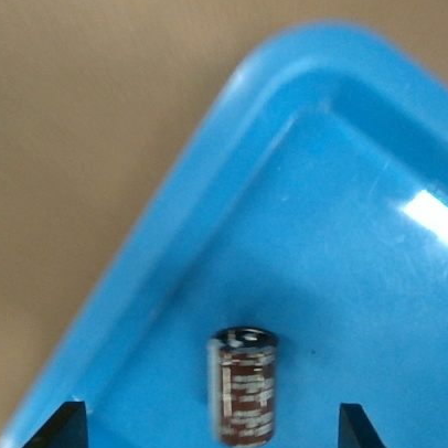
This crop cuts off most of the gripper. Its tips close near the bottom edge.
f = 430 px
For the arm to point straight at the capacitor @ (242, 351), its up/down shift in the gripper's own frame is 27mm up.
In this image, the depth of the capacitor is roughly 173mm.
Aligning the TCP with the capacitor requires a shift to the right.
